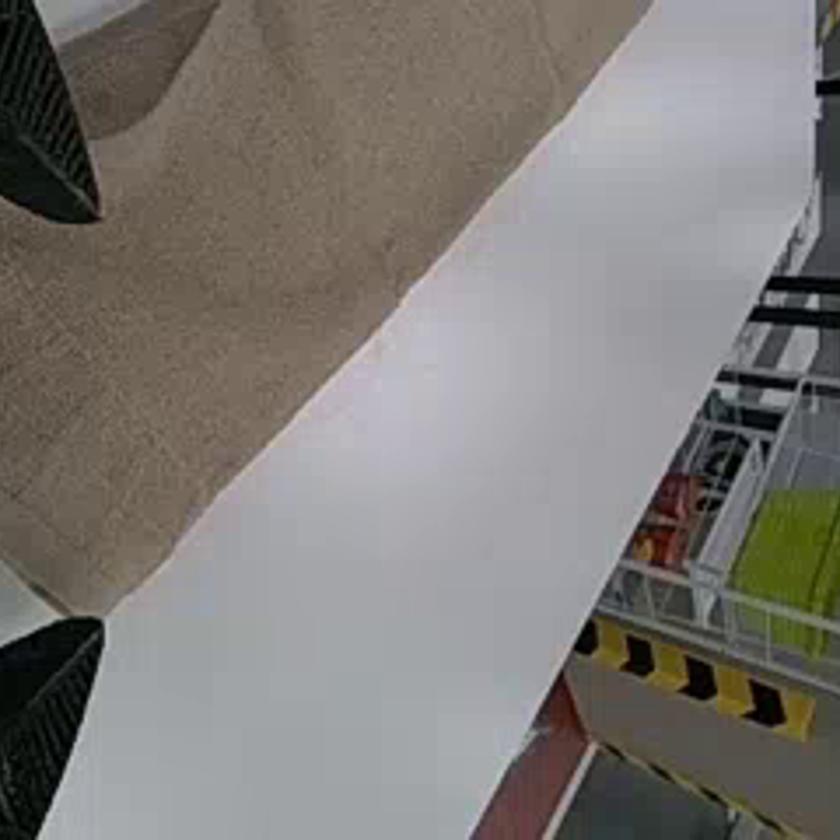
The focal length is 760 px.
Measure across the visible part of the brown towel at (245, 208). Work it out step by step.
Physical size ≈ 17.0 cm
Endpoints: (69, 48), (376, 328)
Apparent size = √((376 - 69)² + (328 - 48)²) = 416 px
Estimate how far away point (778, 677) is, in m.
2.077
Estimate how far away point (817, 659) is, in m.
1.746
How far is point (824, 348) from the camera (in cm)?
546.5
